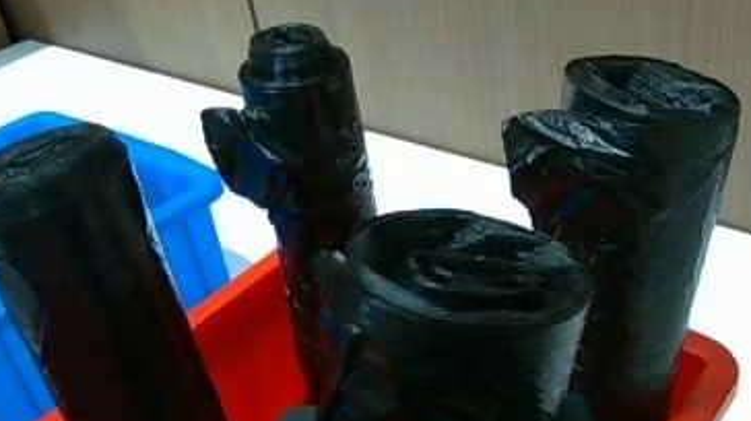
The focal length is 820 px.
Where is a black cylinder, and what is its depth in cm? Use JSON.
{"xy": [54, 215], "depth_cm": 20.0}
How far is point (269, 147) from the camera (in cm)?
26.9
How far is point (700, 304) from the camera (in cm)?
38.1
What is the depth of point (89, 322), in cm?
21.3
